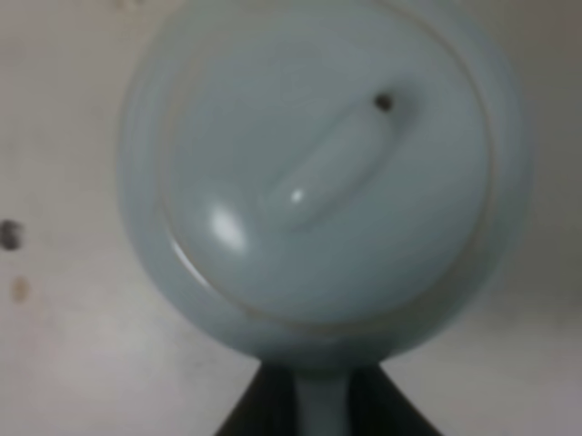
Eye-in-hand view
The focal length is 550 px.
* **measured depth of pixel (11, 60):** 17.2 cm
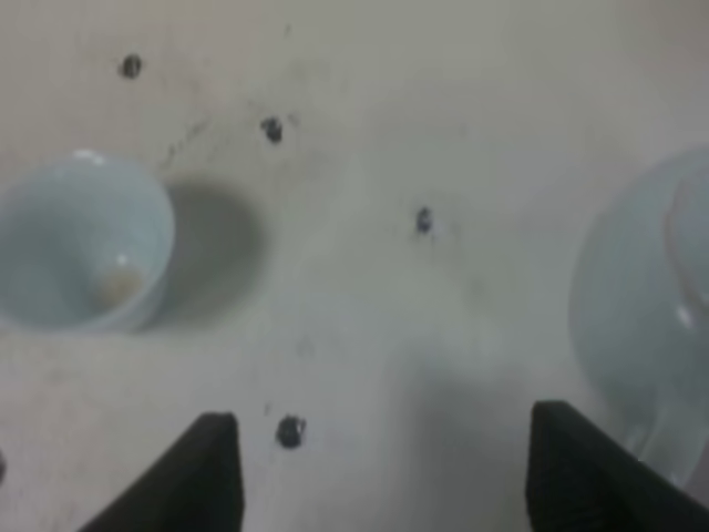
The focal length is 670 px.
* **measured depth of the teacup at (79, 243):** 21.2 cm
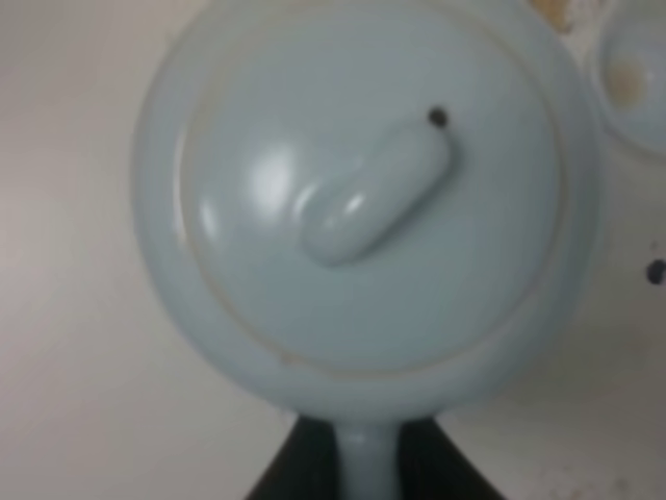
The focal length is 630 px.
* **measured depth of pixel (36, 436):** 23.3 cm
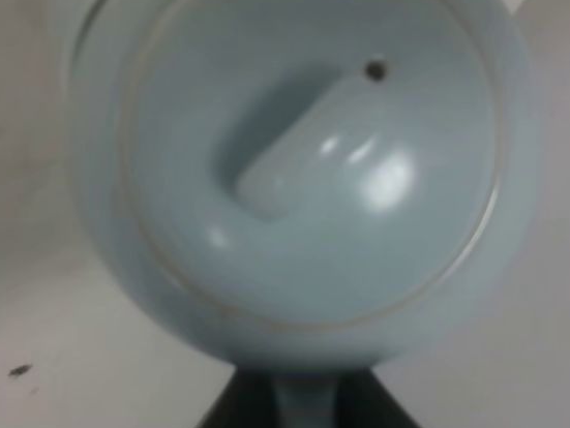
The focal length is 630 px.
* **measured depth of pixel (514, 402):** 45.9 cm
